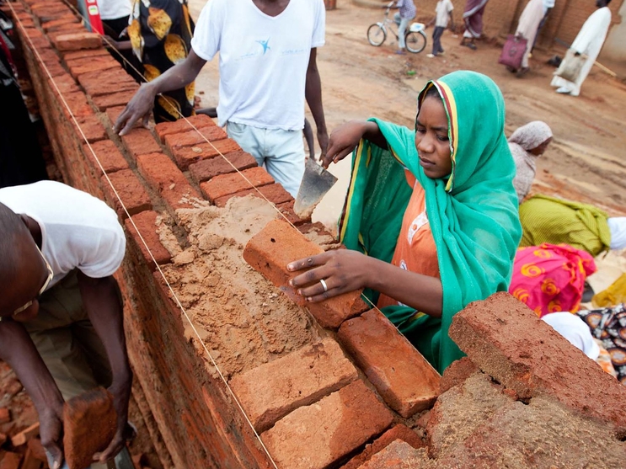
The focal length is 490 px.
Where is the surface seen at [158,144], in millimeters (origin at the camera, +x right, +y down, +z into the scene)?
(-813, -473, 2531)

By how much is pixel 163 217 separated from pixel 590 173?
6.78m

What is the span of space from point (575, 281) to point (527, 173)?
1323mm

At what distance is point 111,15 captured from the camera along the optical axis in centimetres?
590

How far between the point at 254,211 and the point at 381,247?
586 millimetres

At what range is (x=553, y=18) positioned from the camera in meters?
10.9

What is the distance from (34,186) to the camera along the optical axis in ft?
6.27

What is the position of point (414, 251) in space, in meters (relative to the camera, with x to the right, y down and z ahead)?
(0.37, 0.06, 1.80)

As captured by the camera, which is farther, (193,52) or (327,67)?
(327,67)

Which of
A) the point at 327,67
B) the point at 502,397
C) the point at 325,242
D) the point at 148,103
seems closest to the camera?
the point at 502,397

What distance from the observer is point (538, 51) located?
11255mm

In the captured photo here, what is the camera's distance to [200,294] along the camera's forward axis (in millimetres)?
1754

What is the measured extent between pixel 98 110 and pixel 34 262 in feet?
5.10

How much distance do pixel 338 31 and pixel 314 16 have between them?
1050 centimetres

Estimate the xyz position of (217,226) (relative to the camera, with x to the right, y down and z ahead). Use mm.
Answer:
(-398, -35, 2014)

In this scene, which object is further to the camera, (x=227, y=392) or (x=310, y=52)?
(x=310, y=52)

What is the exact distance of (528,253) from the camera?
3553 mm

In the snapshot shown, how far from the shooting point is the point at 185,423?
2238mm

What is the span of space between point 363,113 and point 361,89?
1.17 meters

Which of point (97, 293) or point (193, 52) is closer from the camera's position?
point (97, 293)

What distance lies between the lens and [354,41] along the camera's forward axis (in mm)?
11836

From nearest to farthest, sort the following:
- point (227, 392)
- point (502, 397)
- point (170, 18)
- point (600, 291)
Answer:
point (502, 397)
point (227, 392)
point (170, 18)
point (600, 291)

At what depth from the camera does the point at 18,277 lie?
149 centimetres
